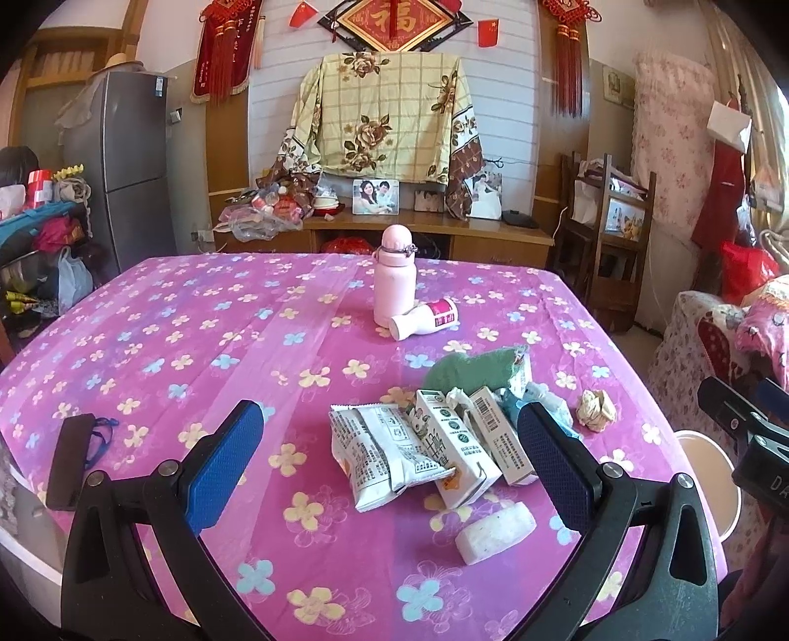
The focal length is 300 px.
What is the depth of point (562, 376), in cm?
40.0
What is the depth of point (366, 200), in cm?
153.4
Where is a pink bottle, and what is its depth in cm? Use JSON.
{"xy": [395, 270], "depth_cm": 45.8}
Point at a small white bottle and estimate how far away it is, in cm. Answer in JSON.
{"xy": [428, 317], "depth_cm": 47.2}
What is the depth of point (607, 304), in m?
1.263
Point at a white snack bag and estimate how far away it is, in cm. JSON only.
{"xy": [376, 448], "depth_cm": 23.7}
